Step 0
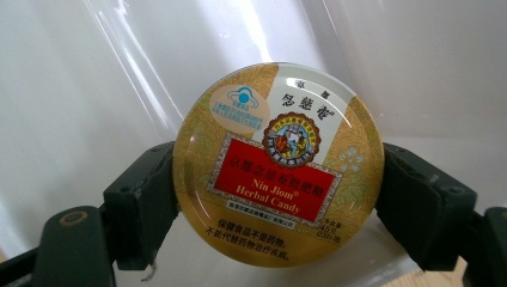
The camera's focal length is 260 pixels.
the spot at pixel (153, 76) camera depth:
18.3 centimetres
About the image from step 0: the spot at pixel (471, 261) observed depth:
6.1 centimetres
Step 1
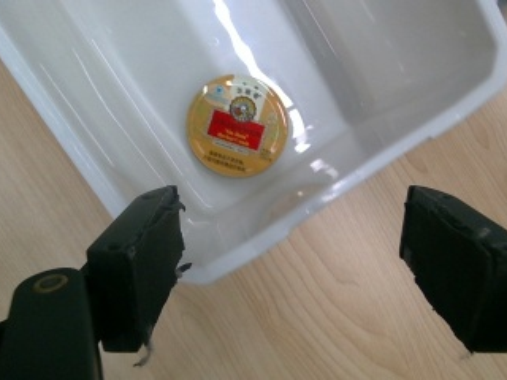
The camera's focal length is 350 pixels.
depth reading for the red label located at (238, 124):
24.2 centimetres
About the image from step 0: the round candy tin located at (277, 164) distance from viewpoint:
7.2 centimetres
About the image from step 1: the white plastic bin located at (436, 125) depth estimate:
14.6 centimetres
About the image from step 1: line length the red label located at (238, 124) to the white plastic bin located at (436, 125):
13.2 centimetres
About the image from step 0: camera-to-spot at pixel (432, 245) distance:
6.5 centimetres
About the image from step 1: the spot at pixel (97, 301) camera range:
6.9 centimetres
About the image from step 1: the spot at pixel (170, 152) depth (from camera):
25.6 centimetres
